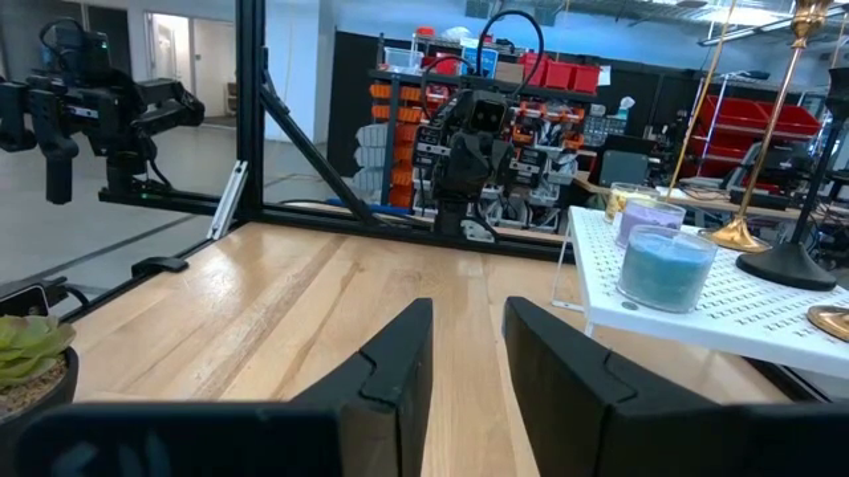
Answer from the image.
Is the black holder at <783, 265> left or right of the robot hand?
right
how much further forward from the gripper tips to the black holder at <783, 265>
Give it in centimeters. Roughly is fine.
23
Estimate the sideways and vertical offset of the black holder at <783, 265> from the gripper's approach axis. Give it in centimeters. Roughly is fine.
right 29; down 9
